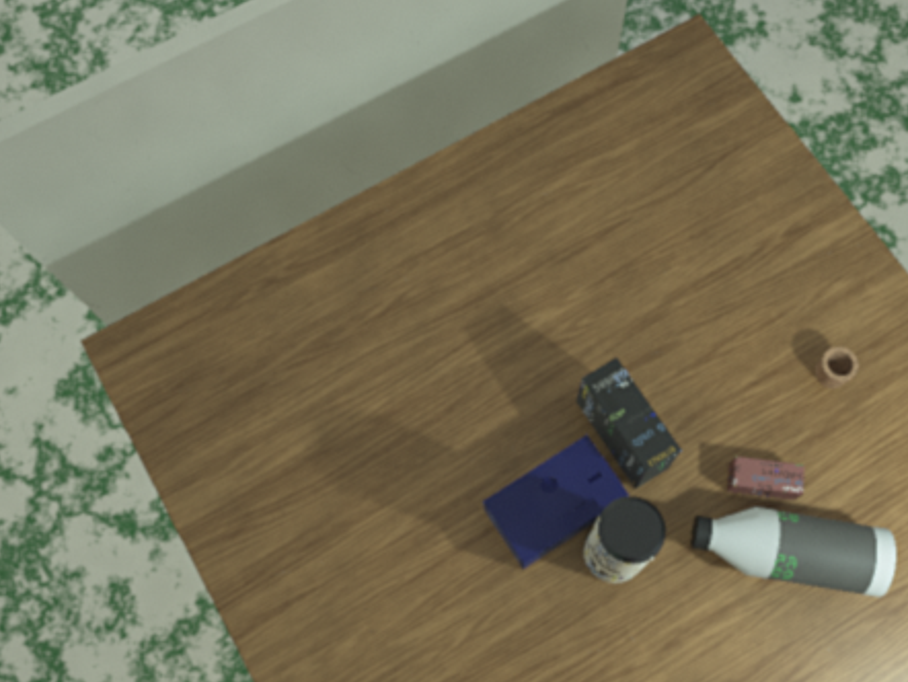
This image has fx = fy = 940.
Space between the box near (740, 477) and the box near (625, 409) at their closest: 5.5cm
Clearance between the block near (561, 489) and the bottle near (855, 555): 6.2cm
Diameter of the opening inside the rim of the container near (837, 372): 2.5cm
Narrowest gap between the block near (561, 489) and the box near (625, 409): 1.7cm
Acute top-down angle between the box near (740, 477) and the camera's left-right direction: 8 deg
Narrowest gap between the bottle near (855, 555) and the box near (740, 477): 1.9cm
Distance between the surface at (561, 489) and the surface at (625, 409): 9.0cm
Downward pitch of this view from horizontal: 69 deg
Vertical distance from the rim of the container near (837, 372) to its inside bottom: 2.5cm
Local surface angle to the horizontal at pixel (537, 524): 0 deg
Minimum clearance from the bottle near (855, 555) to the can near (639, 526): 4.0cm
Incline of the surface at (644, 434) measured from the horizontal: 0 deg
